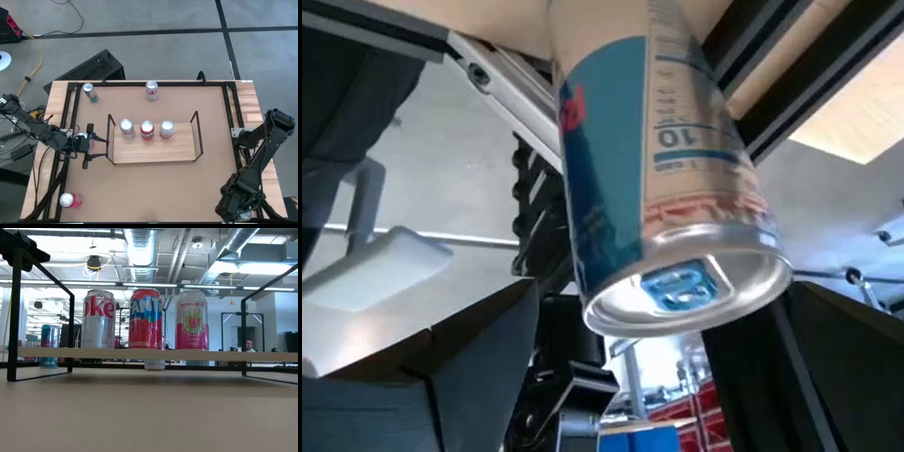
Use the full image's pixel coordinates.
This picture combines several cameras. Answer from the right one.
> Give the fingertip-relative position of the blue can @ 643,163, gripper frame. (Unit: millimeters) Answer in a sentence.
Travel 7 mm to the left, 34 mm up and 9 mm forward.
